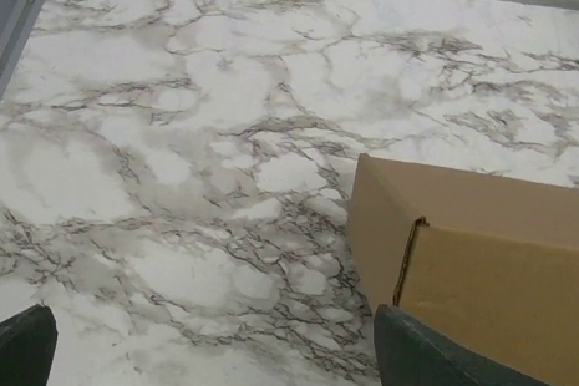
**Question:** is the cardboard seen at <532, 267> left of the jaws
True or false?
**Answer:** false

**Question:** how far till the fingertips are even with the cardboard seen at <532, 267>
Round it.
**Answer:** 0.05 m

